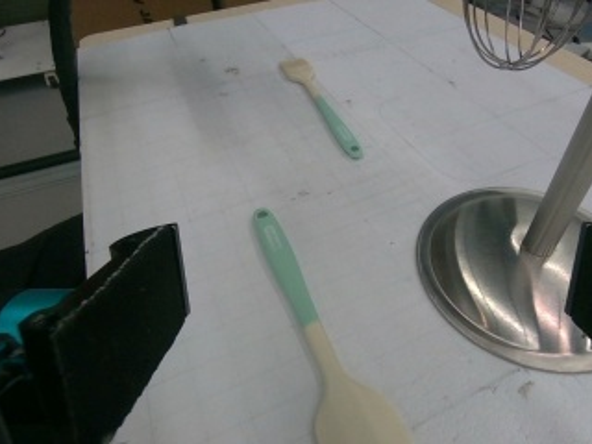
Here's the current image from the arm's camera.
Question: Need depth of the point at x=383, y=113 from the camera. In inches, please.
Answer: 15.5 in.

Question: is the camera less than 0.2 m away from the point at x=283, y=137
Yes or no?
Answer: No.

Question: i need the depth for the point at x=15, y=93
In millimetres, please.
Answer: 1840 mm.

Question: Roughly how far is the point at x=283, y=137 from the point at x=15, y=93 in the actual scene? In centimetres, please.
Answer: 194.5 cm.

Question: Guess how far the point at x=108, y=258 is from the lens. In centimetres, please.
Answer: 29.3 cm.

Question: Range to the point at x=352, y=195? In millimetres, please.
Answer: 315 mm.

